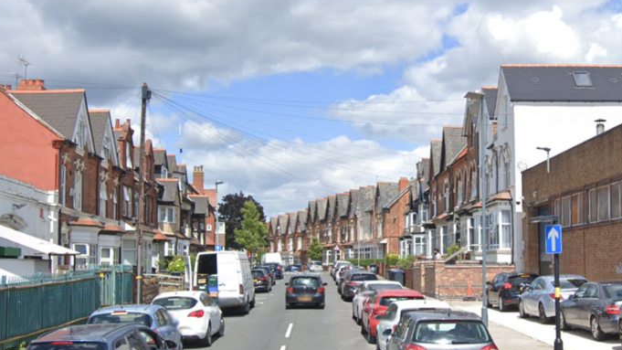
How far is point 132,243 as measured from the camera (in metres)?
47.5

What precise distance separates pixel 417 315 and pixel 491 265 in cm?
2557

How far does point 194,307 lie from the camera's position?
18.9m

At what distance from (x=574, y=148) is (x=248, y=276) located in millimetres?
14042

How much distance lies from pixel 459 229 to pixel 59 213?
80.0ft

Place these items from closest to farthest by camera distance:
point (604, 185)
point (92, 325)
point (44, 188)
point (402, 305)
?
point (92, 325)
point (402, 305)
point (604, 185)
point (44, 188)

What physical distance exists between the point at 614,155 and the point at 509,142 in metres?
13.4

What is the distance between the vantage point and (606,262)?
25179 millimetres

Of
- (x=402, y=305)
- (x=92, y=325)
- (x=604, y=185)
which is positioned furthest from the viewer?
(x=604, y=185)

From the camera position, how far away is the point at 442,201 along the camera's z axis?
5638 cm

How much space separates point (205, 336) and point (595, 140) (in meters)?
15.9

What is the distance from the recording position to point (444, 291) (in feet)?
113

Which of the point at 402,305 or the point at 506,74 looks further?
the point at 506,74

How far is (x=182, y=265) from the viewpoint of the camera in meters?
45.1

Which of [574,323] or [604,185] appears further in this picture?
[604,185]

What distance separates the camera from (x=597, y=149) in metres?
26.4

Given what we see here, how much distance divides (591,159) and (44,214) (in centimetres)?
2119

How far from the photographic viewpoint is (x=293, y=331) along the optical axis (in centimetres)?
2240

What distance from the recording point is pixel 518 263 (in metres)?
36.9

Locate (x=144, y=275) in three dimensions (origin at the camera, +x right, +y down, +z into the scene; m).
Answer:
(-8.37, 5.08, 38.74)

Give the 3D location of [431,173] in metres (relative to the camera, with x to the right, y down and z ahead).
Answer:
(9.66, -0.15, 60.10)

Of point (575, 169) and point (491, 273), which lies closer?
point (575, 169)

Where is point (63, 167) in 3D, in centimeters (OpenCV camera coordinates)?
(-1106, -33, 3451)
